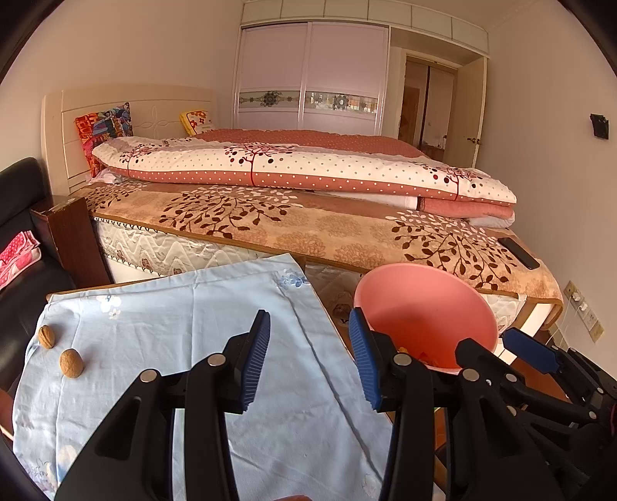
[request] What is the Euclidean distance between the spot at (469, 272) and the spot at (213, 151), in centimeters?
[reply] 83.4 cm
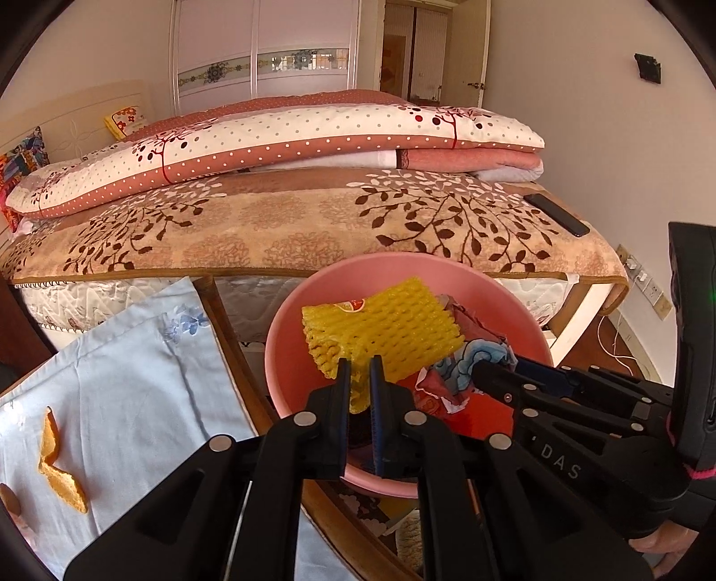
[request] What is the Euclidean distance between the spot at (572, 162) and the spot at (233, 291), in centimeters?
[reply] 180.0 cm
